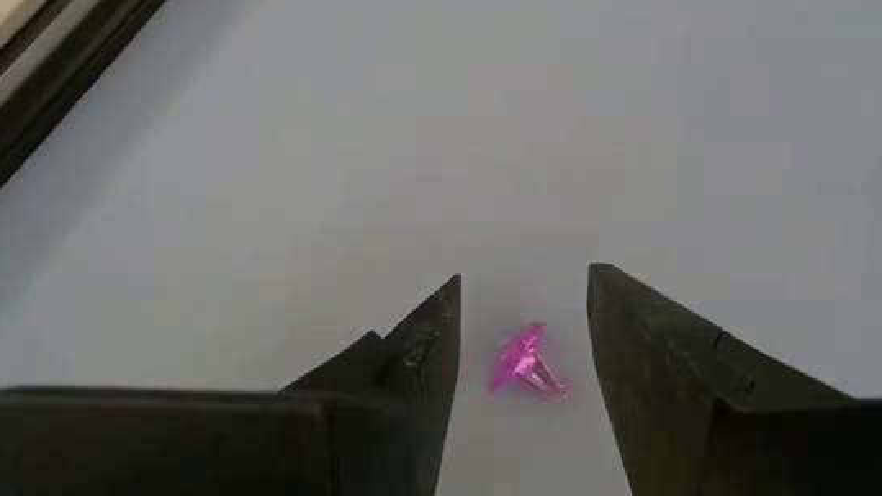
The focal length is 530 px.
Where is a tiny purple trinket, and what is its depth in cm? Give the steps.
Pixel: (521, 365)
Opposite edges: (528, 384), (538, 323)
Span in the image = sqrt((538 - 528)^2 + (384 - 323)^2) = 62 px
Physical span ≈ 1.8 cm
Distance = focal length * physical span / span in the image = 530 * 1.8 / 62 = 15.4 cm
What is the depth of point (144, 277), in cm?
15.6
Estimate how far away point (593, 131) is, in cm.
17.5
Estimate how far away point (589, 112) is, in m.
0.177
